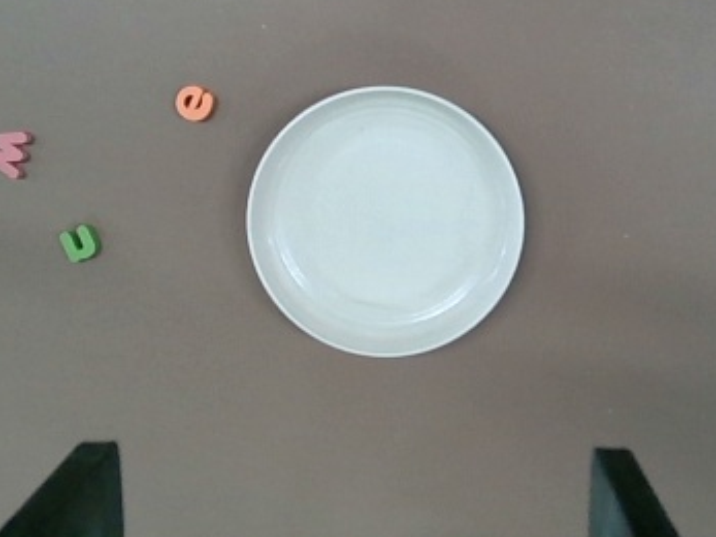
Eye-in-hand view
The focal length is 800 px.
* **beige plate pixel:** column 386, row 219
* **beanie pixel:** no beanie in view
